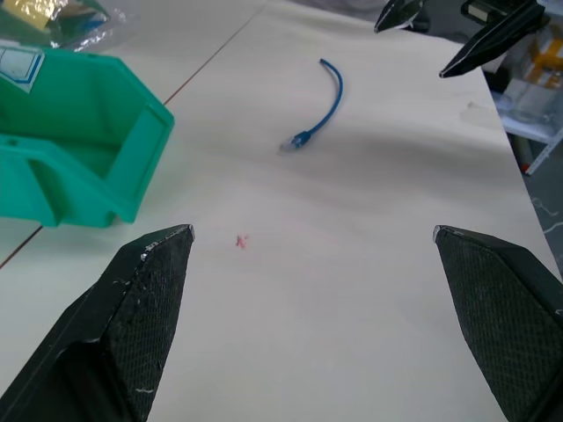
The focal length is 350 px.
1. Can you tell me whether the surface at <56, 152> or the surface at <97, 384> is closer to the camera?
the surface at <97, 384>
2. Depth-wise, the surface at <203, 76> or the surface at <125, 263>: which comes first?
the surface at <125, 263>
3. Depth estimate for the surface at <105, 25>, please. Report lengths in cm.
43.9 centimeters
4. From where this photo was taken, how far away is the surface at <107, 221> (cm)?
23.0 centimeters
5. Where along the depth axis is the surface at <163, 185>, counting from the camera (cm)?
26.3 centimeters
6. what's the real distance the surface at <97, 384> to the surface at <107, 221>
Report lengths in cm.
19.4 centimeters
